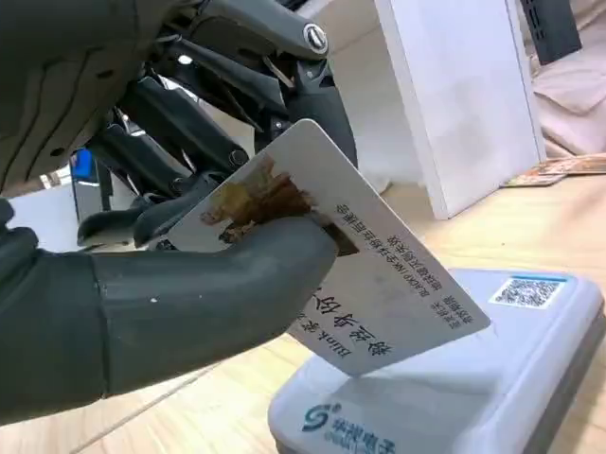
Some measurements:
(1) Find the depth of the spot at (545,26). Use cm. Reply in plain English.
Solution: The spot at (545,26) lies at roughly 29.2 cm from the camera.
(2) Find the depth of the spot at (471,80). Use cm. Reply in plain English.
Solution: The spot at (471,80) lies at roughly 40.1 cm from the camera.
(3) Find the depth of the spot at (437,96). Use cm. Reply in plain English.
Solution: The spot at (437,96) lies at roughly 37.5 cm from the camera.
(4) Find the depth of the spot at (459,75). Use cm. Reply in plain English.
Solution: The spot at (459,75) lies at roughly 39.2 cm from the camera.
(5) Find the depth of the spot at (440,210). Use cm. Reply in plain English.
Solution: The spot at (440,210) lies at roughly 38.6 cm from the camera.
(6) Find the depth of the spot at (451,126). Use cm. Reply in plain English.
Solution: The spot at (451,126) lies at roughly 38.4 cm from the camera.
